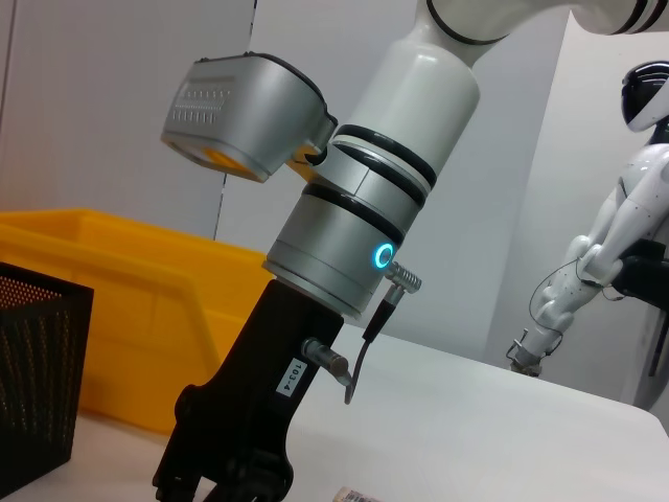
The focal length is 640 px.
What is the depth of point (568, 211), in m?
2.435
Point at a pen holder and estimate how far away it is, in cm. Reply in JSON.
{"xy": [37, 378], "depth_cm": 34.9}
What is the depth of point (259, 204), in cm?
89.4
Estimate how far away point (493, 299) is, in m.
0.844
